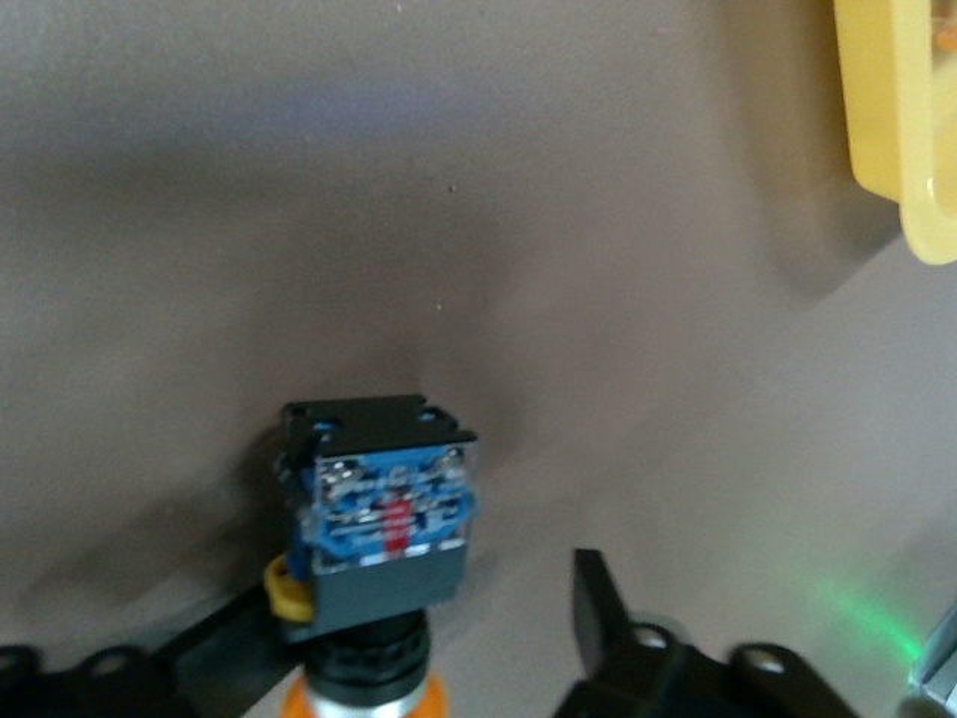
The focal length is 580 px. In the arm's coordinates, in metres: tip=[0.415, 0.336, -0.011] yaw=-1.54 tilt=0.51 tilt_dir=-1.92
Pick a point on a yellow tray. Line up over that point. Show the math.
Yellow tray: pixel (899, 48)
Where the gripper would land: (444, 572)
Error right in the image ≈ 0.113 m
Error up in the image ≈ 0.137 m
Image right, in the arm's axes = (cos(yaw), sin(yaw)) = (cos(-1.54), sin(-1.54)) = (0.031, -1.000)
Image up, in the arm's axes = (-sin(yaw), cos(yaw)) = (1.000, 0.031)
Move = error right × image right + error up × image up = 0.113 × (0.031, -1.000) + 0.137 × (1.000, 0.031) = (0.141, -0.109) m
Target = tip + move = (0.415, 0.336) + (0.141, -0.109) = (0.556, 0.227) m
Distance to move = √(0.141² + (-0.109)²) = 0.178 m
Lined up before the move (within 0.02 m)? 0.178 ≥ 0.02, so no
